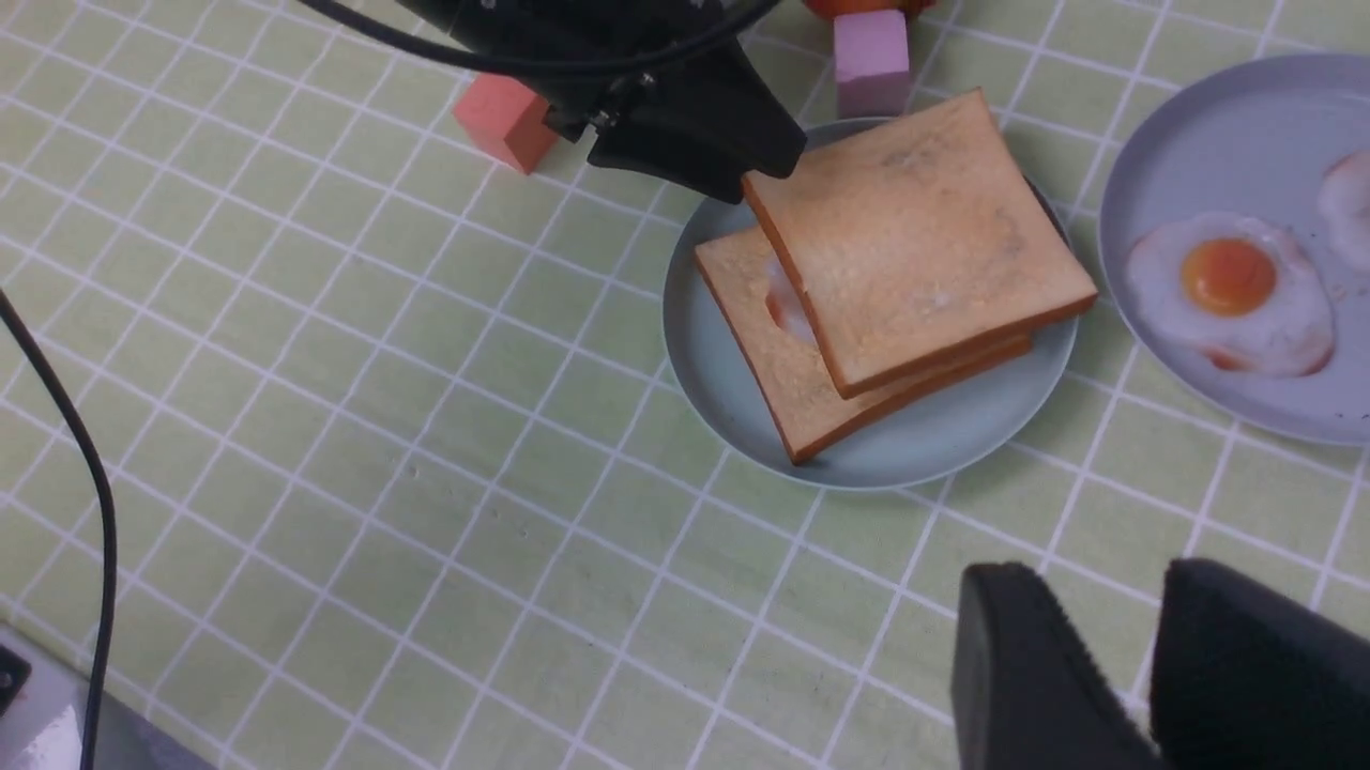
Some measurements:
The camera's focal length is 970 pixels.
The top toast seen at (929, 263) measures 10.9 centimetres across.
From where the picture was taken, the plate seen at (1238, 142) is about 44.8 centimetres away.
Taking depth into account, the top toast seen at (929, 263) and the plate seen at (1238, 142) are 16.6 centimetres apart.
